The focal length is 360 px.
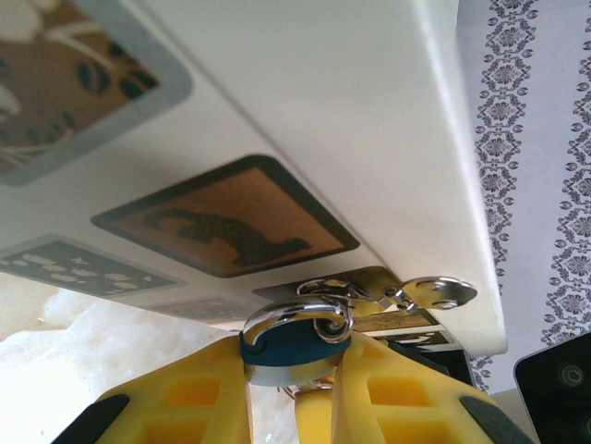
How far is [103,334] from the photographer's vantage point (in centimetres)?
15.4

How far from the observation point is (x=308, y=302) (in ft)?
0.246

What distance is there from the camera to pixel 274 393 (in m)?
0.266

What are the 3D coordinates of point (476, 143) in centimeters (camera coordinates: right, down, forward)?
(32.3, -14.0, 62.5)

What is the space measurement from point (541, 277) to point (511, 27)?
41.0 cm

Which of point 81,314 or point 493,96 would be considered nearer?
point 81,314

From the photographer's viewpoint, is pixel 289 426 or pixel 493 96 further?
pixel 493 96

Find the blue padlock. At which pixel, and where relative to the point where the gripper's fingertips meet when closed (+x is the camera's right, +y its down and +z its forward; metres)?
(294, 349), offset (0.000, -0.008, -0.017)

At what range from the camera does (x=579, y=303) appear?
0.547 metres

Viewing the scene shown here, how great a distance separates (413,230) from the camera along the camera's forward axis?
55 millimetres

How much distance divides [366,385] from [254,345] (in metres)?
0.025

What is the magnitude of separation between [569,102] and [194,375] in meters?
0.692

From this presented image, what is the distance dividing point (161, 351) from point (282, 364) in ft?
0.413

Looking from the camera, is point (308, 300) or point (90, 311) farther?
point (90, 311)

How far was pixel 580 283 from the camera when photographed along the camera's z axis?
546 millimetres

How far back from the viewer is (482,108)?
0.617 metres

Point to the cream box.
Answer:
(323, 111)

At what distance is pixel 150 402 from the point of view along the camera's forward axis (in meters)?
0.061

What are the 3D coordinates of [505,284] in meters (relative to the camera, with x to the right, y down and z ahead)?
(0.361, 0.099, 0.601)
